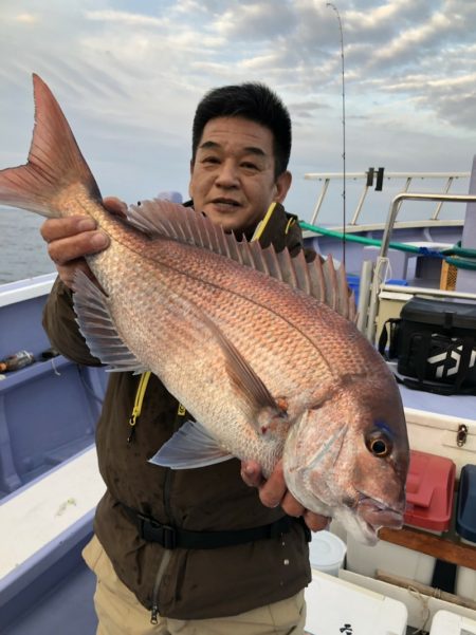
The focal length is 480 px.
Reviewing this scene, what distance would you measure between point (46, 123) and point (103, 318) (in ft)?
2.06

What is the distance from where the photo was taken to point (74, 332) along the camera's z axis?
168 cm

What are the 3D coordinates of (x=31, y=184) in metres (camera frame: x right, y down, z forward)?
(-0.66, -0.42, 1.54)

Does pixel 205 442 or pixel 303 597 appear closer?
pixel 205 442

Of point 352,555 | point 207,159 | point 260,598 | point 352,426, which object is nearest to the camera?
point 352,426

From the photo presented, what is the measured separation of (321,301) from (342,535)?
204 cm

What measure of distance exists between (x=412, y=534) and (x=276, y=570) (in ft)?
4.20

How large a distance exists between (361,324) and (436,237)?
9.05 m

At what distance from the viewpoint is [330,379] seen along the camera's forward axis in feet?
4.04

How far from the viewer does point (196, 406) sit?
133 centimetres

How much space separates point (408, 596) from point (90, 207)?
242 cm

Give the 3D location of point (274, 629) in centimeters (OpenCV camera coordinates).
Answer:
(12, 101, 156)

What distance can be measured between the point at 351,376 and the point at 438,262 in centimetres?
970

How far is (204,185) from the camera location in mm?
1777

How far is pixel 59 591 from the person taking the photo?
247cm

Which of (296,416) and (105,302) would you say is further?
(105,302)

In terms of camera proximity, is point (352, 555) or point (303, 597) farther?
point (352, 555)

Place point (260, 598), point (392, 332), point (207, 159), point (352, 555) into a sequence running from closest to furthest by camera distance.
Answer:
point (260, 598)
point (207, 159)
point (352, 555)
point (392, 332)

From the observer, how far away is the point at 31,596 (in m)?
2.34

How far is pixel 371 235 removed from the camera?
10.7 meters

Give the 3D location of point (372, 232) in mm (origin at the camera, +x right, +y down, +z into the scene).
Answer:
(2975, -1867, 10672)

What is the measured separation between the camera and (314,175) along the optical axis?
9.77m

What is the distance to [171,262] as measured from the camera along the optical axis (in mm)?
1521
